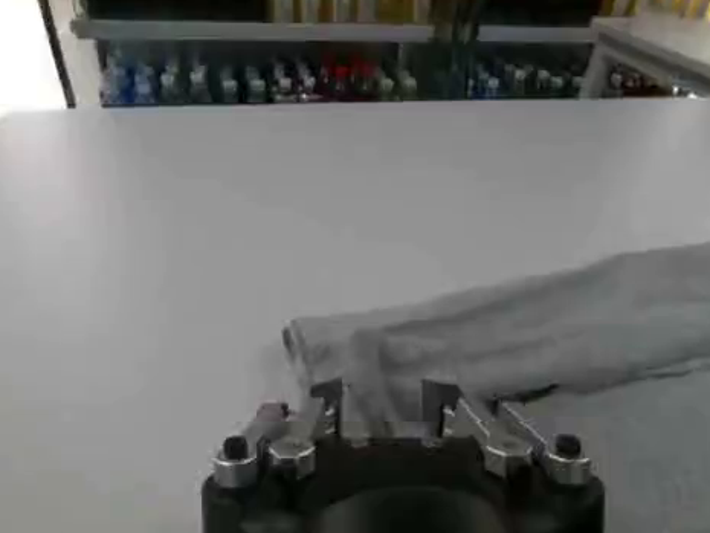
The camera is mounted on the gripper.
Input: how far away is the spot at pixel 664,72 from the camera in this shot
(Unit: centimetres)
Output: ~112.8 cm
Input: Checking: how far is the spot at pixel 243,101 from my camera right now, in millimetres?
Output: ~1365 mm
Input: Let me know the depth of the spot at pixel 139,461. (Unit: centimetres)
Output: ~24.7 cm
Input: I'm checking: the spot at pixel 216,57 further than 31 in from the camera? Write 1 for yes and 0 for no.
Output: 1
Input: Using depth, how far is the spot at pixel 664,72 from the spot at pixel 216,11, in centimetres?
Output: ~105.6 cm
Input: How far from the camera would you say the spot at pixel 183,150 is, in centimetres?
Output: ~52.0 cm
